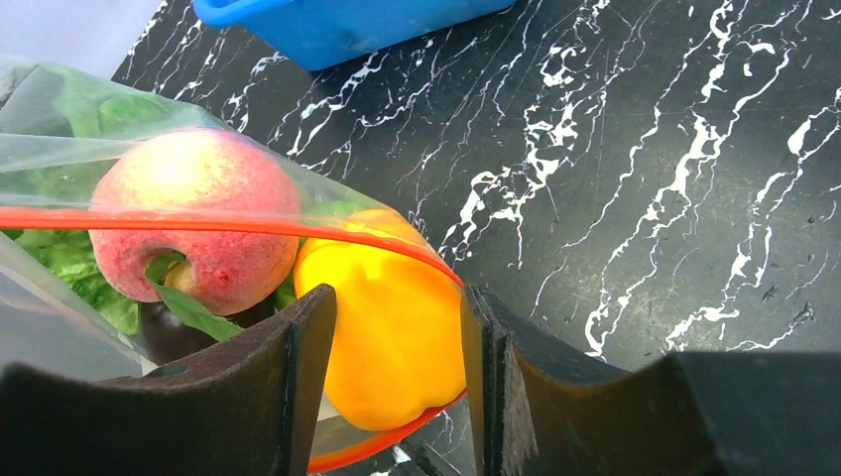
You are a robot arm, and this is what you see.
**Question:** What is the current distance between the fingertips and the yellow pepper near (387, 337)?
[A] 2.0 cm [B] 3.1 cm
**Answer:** A

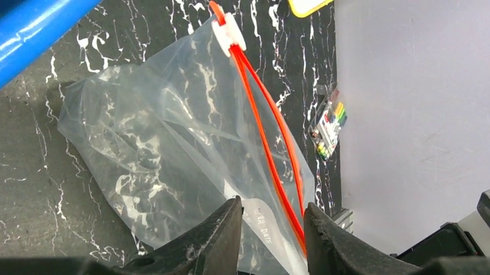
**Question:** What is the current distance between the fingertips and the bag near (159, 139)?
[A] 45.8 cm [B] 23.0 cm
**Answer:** B

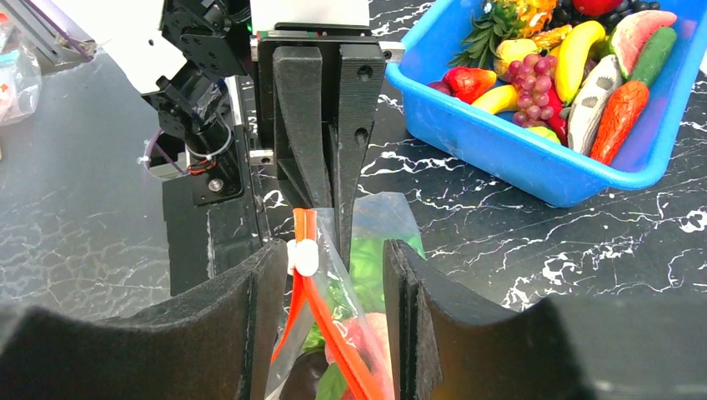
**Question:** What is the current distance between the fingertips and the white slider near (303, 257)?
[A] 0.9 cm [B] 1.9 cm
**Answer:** B

